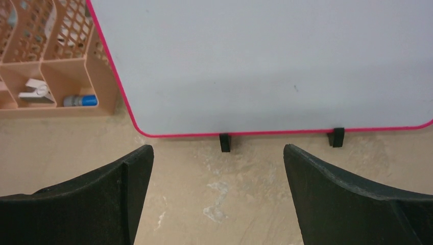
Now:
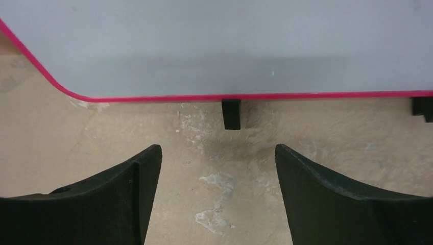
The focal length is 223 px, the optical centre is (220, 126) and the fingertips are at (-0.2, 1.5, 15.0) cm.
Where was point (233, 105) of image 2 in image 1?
[226, 137]
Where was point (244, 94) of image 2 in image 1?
[233, 132]
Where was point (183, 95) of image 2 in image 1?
[199, 133]
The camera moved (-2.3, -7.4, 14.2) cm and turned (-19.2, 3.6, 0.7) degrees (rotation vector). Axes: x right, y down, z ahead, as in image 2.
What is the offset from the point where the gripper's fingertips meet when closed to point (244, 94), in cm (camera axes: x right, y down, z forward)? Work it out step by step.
Same point in image 1: (233, 132)
Lens distortion: small
With the camera's turn undone = (233, 132) rotated by (19.2, -3.6, -0.7) degrees = (219, 55)
Disparity in y = 55 - 94 = -39 px
Pixels from centre = 55 - 126 = -71 px
Depth = (focal length * move down - pixels from centre * move ahead) / disparity = (223 * (-7.4) - (-71) * 14.2) / (-39) = (-1650.2 - (-1008.2)) / (-39) = -642 / (-39) = 16.5 cm
Right of the camera = (x - centre x) * depth / focal length = (244 - 220) * 16.5 / 223 = 1.8 cm
Down from the camera = (y - centre y) * depth / focal length = (94 - 126) * 16.5 / 223 = -2.4 cm
From the fingertips = (right, down, depth) - fingertips = (1.8, -2.4, 16.5) - (-0.2, 1.5, 15.0) = (2.0, -3.9, 1.5) cm
Between the fingers? no
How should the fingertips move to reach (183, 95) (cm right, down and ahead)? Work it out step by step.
Same point in image 1: (199, 133)
Lens distortion: small
With the camera's turn undone = (199, 133) rotated by (19.2, -3.6, -0.7) degrees = (183, 56)
Disparity in y = 56 - 95 = -39 px
Pixels from centre = 56 - 126 = -70 px
Depth = (focal length * move down - pixels from centre * move ahead) / disparity = (223 * (-7.4) - (-70) * 14.2) / (-39) = (-1650.2 - (-994)) / (-39) = -656.2 / (-39) = 16.8 cm
Right of the camera = (x - centre x) * depth / focal length = (183 - 220) * 16.8 / 223 = -2.8 cm
Down from the camera = (y - centre y) * depth / focal length = (95 - 126) * 16.8 / 223 = -2.3 cm
From the fingertips = (right, down, depth) - fingertips = (-2.8, -2.3, 16.8) - (-0.2, 1.5, 15.0) = (-2.6, -3.8, 1.8) cm
Between the fingers? no
